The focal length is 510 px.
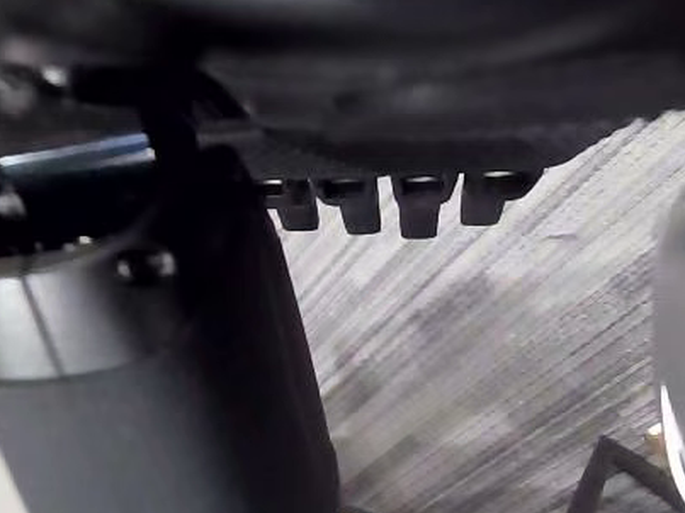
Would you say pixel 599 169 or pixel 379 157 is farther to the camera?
pixel 599 169

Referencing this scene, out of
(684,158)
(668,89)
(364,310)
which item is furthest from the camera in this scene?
(364,310)

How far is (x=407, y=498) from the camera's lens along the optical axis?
0.776 meters

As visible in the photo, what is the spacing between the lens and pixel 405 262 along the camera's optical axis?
77.4 centimetres

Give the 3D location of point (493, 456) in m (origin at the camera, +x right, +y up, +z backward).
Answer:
(0.215, -0.283, -0.701)

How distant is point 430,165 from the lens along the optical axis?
80 mm

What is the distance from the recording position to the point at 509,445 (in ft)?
2.258

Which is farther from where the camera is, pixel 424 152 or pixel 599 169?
pixel 599 169

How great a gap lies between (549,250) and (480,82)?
2.179 ft

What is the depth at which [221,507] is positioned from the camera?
5.7 cm

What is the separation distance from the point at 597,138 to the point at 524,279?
649mm

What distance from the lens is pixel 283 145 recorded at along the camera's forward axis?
0.066 m

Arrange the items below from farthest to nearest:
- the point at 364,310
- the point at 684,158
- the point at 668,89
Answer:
the point at 364,310
the point at 684,158
the point at 668,89

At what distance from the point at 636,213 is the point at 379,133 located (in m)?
0.653

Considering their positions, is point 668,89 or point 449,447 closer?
point 668,89

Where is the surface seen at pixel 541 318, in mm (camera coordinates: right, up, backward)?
(265, -82, -671)

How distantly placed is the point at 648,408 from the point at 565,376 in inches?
4.01

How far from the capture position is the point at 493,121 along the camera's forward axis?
0.059m

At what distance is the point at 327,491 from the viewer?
7.3 centimetres

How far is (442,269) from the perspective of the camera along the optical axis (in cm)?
74.5

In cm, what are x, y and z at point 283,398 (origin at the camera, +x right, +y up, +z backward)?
(-0.7, -1.7, -6.2)

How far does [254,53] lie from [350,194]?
69mm

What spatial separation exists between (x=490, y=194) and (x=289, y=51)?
0.232 feet
